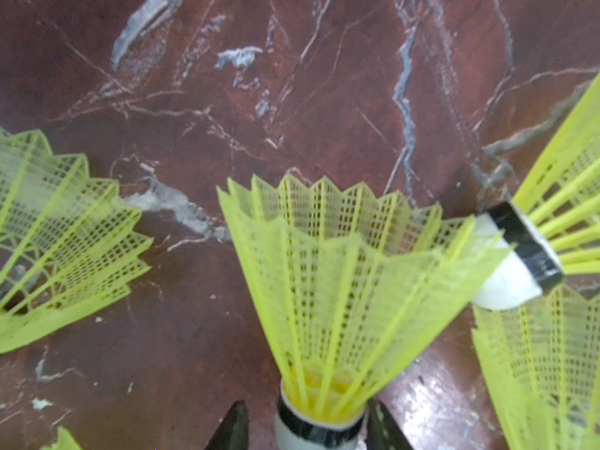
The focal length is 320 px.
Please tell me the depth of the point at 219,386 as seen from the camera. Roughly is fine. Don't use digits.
One hundred twelve millimetres.
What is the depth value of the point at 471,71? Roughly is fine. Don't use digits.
One hundred eight millimetres.
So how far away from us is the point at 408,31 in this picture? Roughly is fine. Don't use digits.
One hundred ten millimetres.
